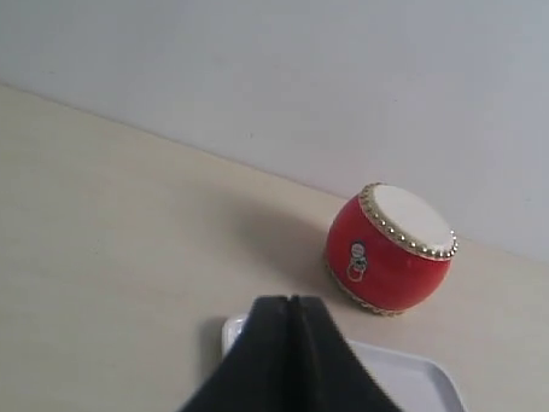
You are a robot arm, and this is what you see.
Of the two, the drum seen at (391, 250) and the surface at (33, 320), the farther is the drum seen at (391, 250).
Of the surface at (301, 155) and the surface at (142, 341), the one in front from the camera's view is the surface at (142, 341).
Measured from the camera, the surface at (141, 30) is 66.9 cm away.
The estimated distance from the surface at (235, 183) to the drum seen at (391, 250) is 23.7 cm.
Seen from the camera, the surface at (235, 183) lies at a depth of 75.4 cm.
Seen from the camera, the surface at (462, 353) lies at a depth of 68.2 cm.
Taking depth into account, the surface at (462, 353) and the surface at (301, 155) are 31.6 cm apart.
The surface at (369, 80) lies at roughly 73.1 cm from the camera.
